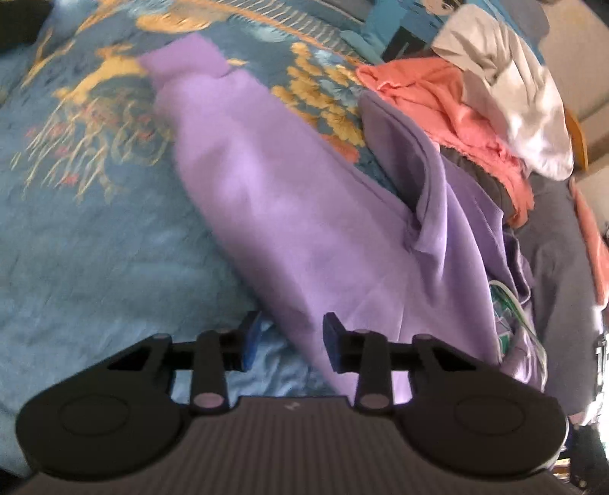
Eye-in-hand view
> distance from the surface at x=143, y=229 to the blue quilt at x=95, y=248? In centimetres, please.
3.2 cm
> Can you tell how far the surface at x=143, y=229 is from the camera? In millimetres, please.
152 mm
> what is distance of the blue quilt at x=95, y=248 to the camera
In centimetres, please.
13.5 cm
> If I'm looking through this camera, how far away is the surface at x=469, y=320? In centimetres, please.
19.7 cm
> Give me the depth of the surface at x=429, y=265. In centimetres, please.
20.8 cm
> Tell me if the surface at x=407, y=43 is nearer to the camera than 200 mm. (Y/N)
N
